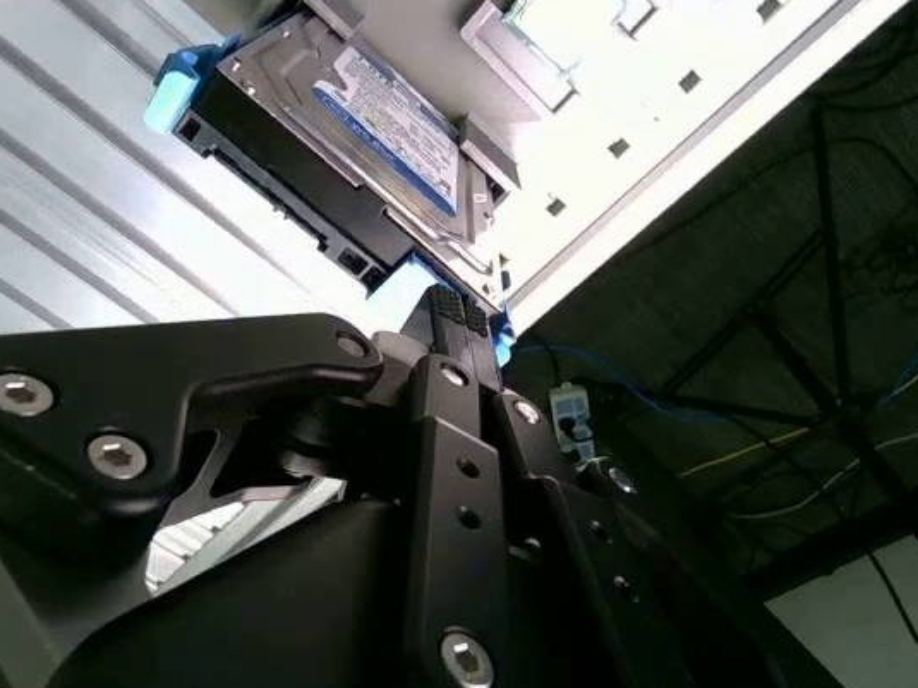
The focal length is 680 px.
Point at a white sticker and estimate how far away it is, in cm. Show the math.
Location: (378, 107)
Endpoints: (335, 67), (457, 178)
Apparent size = √((457 - 335)² + (178 - 67)²) = 165 px
Actual size ≈ 5.6 cm
Distance from the camera = focal length · actual size / apparent size = 680 · 5.6 / 165 = 23.1 cm
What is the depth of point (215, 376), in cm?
9.0
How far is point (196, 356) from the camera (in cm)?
9.2
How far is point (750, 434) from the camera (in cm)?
138.4
